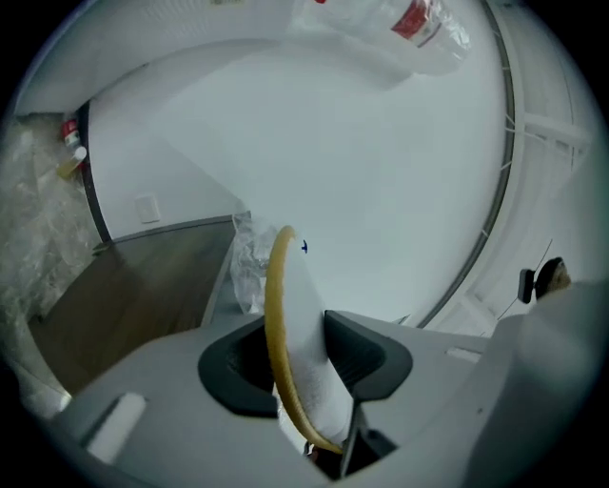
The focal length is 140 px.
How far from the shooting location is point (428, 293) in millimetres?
1053

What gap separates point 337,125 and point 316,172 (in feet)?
0.496

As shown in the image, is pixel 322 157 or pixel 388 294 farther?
pixel 388 294

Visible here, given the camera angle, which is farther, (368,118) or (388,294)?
(388,294)

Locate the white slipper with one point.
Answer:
(303, 314)

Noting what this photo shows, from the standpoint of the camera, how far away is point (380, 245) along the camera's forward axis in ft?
1.922

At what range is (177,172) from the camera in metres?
0.300

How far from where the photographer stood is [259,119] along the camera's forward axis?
0.288 metres

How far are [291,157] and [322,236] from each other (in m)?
0.277

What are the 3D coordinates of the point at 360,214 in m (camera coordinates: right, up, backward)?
(0.202, 0.103, -0.489)

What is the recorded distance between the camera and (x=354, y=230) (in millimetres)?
518

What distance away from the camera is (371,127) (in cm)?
33.9

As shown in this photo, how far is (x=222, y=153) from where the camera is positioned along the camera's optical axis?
311 millimetres

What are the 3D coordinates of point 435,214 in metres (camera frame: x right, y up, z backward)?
(0.669, 0.146, -0.571)

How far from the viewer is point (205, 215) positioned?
1.249ft

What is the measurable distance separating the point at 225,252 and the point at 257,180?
24.3 cm

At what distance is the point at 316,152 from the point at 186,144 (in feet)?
1.182

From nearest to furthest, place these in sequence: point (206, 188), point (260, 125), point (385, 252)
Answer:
point (260, 125)
point (206, 188)
point (385, 252)
